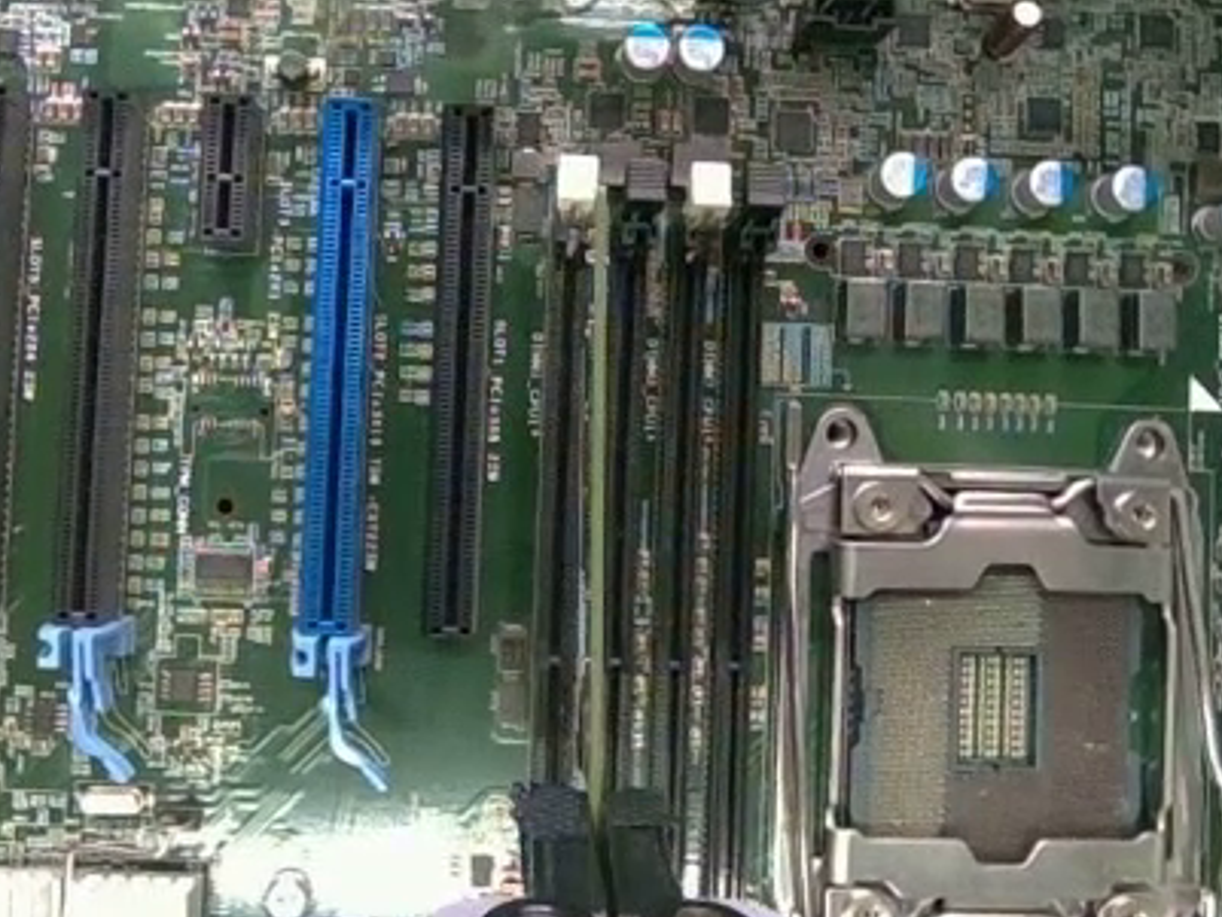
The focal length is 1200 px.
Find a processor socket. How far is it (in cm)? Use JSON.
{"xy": [994, 686], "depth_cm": 21.2}
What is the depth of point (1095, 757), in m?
0.212
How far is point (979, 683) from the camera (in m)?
0.212
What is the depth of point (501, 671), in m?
0.212
